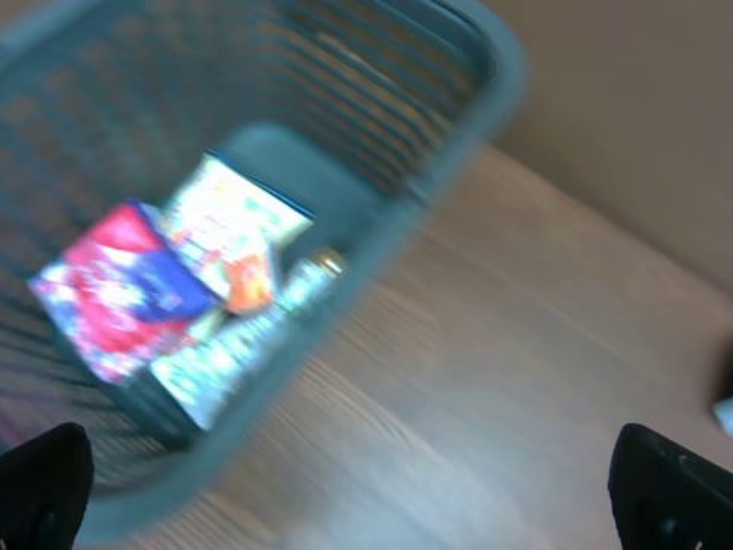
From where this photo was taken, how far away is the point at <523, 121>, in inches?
25.0 inches

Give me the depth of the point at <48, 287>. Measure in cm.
43.3 centimetres

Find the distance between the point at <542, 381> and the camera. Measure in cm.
57.1 centimetres

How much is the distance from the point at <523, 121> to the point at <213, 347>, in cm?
46.4 centimetres

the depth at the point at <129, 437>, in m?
0.397 metres

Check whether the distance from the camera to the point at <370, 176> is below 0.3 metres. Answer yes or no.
no

